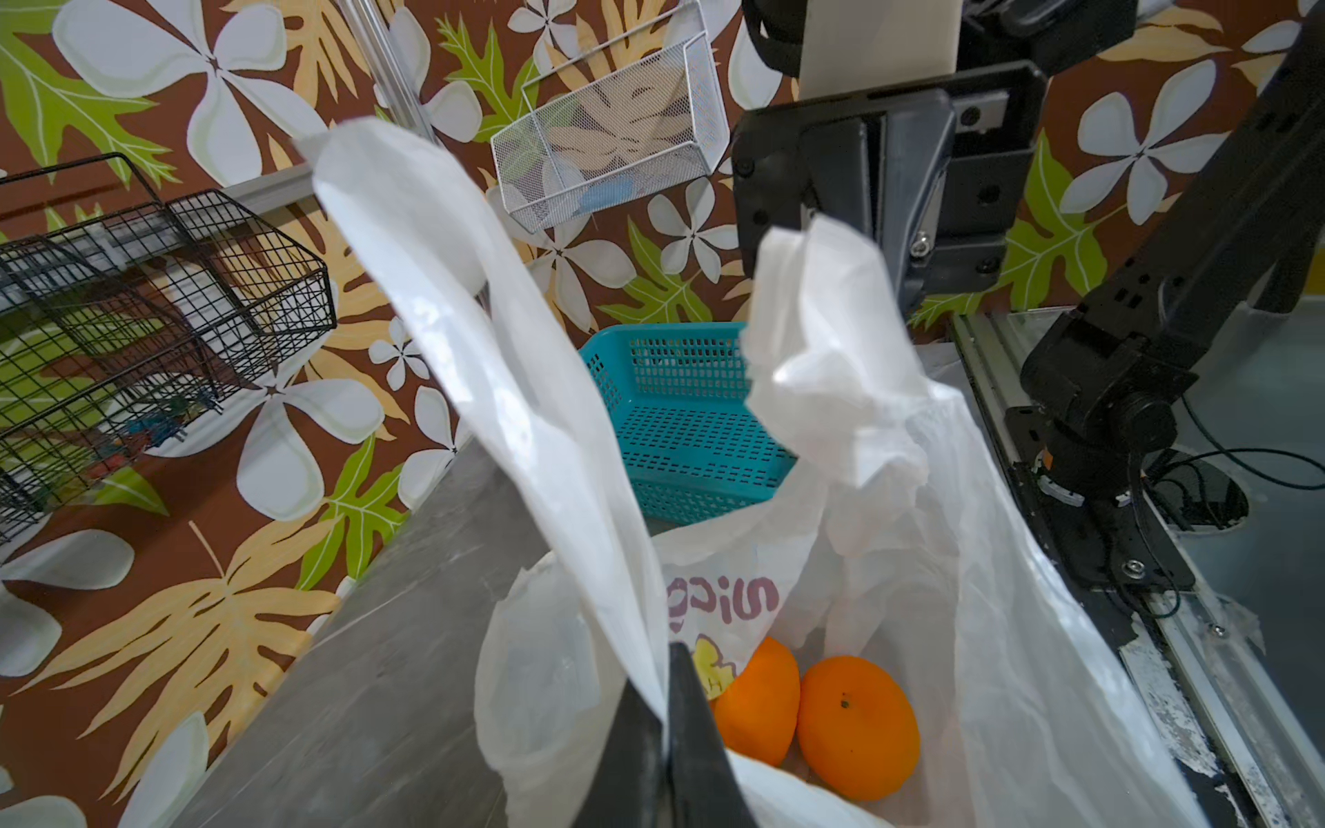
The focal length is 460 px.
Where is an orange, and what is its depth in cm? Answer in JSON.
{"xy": [858, 731], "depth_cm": 27.8}
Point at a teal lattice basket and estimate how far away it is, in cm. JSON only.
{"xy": [706, 464], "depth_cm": 56.3}
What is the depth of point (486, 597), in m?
0.501
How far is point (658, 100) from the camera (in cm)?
59.6
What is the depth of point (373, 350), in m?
0.636
